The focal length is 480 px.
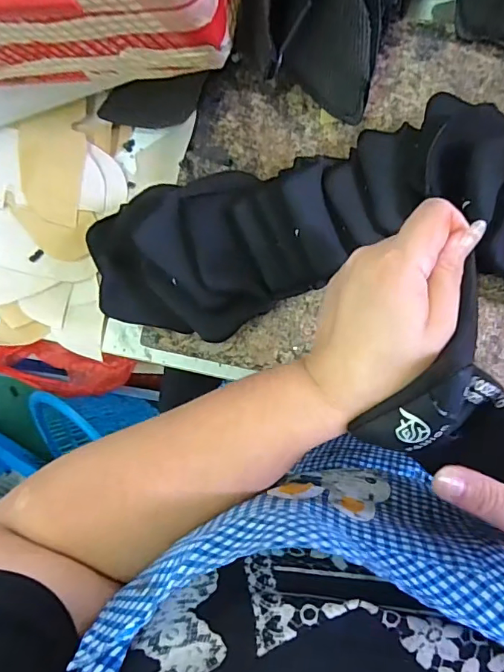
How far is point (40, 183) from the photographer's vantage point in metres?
0.460

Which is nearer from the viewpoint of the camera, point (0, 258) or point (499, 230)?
point (499, 230)

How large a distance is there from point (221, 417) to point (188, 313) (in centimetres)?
10.4

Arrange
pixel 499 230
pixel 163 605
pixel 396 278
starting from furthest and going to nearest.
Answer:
pixel 499 230
pixel 396 278
pixel 163 605

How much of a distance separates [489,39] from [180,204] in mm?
267

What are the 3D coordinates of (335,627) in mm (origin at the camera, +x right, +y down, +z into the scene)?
(34, 116, 177)

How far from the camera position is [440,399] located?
0.208m

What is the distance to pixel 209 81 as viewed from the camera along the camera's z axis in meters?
0.420

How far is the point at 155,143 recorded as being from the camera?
1.511 feet

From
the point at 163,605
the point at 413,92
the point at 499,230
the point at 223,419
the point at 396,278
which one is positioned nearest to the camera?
the point at 163,605

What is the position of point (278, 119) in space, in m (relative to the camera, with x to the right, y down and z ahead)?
(0.025, -0.171, 0.403)

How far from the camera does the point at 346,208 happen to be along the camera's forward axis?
32.2cm

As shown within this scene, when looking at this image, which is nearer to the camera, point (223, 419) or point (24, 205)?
point (223, 419)

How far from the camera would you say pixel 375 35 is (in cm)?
32.1

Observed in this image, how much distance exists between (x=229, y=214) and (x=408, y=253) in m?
0.150

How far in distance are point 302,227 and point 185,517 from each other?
0.614 feet

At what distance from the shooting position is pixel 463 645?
0.172m

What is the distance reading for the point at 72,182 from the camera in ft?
1.481

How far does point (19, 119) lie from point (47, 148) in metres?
0.034

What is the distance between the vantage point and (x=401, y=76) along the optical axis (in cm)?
38.2

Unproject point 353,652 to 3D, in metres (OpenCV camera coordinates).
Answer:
(0.039, 0.122, 0.170)

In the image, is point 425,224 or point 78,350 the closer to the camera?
point 425,224
